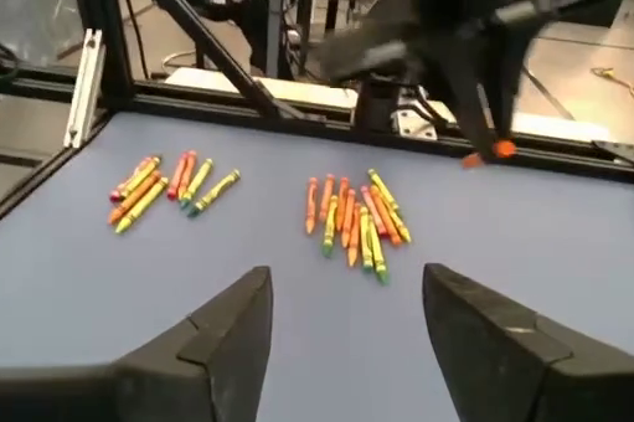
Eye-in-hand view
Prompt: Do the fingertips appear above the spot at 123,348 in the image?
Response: yes

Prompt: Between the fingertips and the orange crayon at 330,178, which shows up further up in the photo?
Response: the orange crayon at 330,178

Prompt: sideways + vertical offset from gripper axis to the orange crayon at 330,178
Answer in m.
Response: right 0.015 meters, down 0.067 meters

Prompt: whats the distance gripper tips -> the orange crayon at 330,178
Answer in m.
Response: 0.373 meters

